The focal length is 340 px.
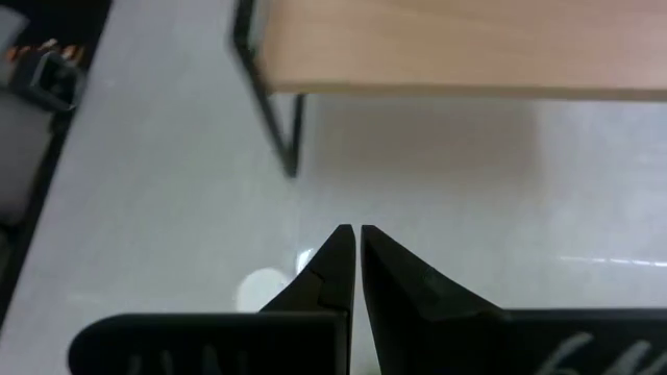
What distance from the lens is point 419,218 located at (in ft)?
0.990

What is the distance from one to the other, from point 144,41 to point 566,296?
0.488 m

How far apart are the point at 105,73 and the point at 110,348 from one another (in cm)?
42.4

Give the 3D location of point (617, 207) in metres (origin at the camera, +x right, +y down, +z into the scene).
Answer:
(0.252, 0.020, 0.295)

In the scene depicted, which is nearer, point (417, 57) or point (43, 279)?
point (417, 57)

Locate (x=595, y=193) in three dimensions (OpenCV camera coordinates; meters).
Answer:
(0.237, 0.007, 0.300)

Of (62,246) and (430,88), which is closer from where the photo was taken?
(430,88)

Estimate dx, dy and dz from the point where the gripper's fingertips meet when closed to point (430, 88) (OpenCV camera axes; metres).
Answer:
(0.041, -0.069, 0.066)

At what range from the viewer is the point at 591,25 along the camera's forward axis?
7.10 inches

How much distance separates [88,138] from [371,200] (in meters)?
0.294

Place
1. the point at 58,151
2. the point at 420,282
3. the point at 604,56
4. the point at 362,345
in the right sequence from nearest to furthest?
the point at 420,282 → the point at 604,56 → the point at 362,345 → the point at 58,151

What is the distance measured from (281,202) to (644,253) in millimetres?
314

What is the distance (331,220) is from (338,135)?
84 millimetres

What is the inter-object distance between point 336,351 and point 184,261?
0.979ft

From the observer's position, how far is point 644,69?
170mm

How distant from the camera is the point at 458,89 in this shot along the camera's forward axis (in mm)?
174

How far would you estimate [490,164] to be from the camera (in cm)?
31.4

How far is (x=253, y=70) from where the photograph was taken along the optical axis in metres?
0.164

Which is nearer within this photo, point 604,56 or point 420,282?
point 420,282

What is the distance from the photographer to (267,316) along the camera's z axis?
0.116 ft

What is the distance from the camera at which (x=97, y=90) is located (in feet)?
1.180

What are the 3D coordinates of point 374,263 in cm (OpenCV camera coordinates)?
(1.0, 1.9, 8.1)

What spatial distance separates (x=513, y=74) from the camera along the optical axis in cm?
17.3

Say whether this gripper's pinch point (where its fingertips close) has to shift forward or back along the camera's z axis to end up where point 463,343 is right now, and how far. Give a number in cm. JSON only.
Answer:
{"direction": "back", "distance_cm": 6.8}

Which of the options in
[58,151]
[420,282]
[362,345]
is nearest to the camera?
[420,282]

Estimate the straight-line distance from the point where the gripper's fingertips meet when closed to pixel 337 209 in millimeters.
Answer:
199

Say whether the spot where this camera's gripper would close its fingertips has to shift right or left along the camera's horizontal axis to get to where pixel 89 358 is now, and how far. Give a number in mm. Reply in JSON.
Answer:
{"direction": "left", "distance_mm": 36}
